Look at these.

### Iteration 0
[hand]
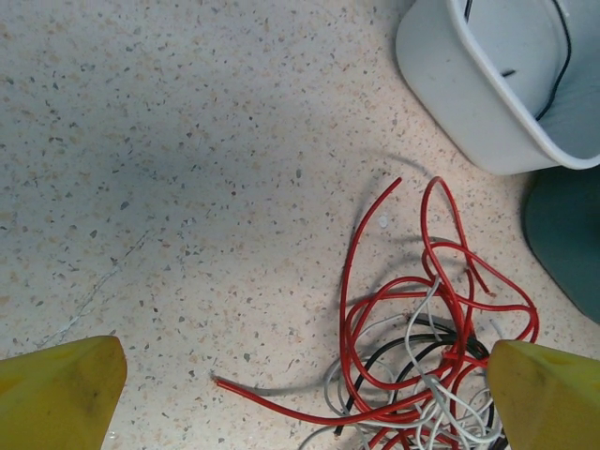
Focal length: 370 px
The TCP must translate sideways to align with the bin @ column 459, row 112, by 10 cm right.

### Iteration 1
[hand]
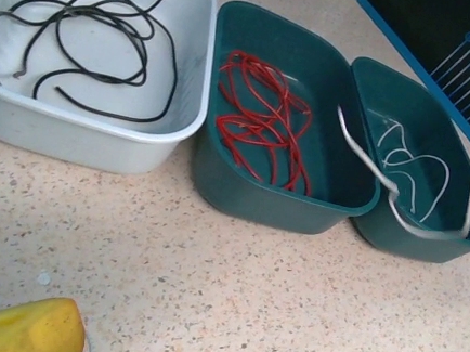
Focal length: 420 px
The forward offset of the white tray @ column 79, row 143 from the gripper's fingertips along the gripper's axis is 19 cm.
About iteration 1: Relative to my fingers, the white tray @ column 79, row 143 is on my left.
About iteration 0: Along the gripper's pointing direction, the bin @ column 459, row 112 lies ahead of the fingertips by 18 cm.
